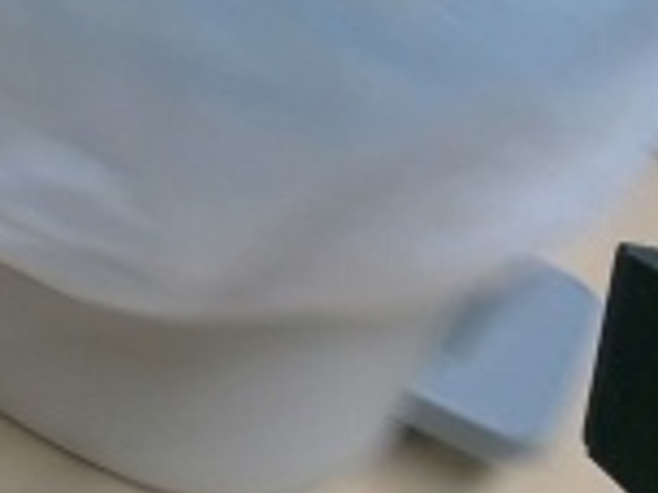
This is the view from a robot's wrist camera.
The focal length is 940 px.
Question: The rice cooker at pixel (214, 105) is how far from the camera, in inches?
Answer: 5.1

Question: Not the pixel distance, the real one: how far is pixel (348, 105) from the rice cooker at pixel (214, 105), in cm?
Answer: 1.9

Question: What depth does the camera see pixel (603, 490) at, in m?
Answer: 0.261

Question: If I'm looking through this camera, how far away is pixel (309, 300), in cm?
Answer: 15.5

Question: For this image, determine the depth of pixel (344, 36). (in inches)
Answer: 5.1

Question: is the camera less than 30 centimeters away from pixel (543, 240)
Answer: yes

